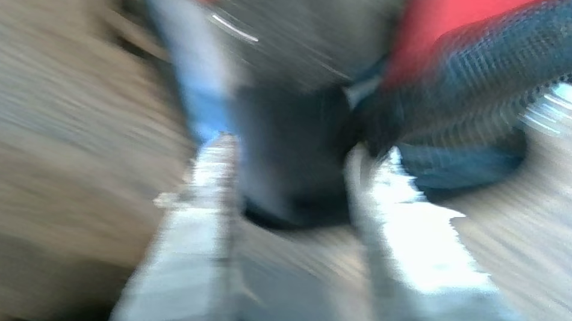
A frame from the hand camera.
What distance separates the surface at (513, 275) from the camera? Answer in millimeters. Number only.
415
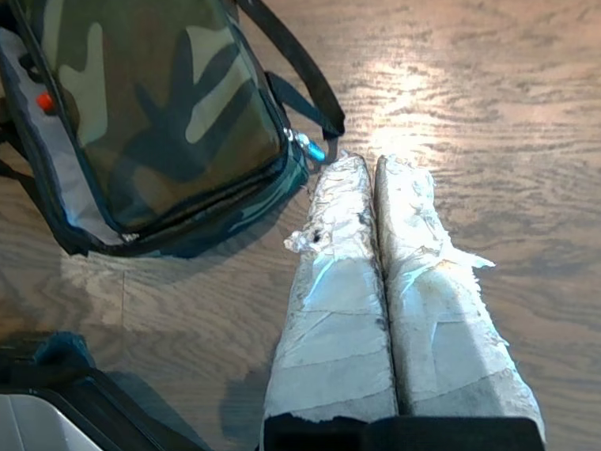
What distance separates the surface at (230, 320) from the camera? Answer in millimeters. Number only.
619
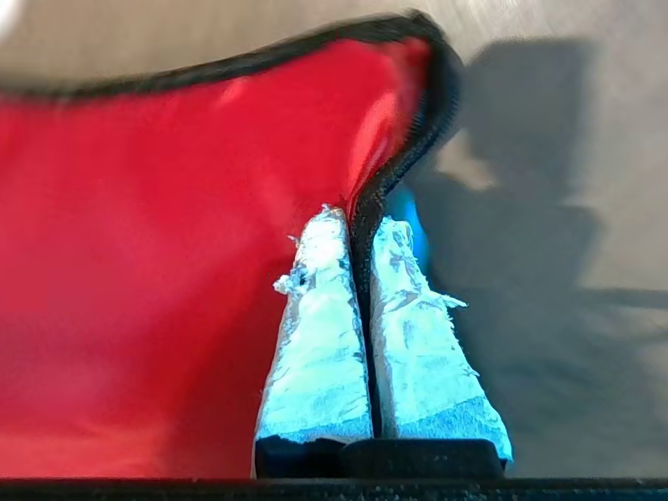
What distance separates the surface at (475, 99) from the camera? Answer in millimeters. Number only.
203
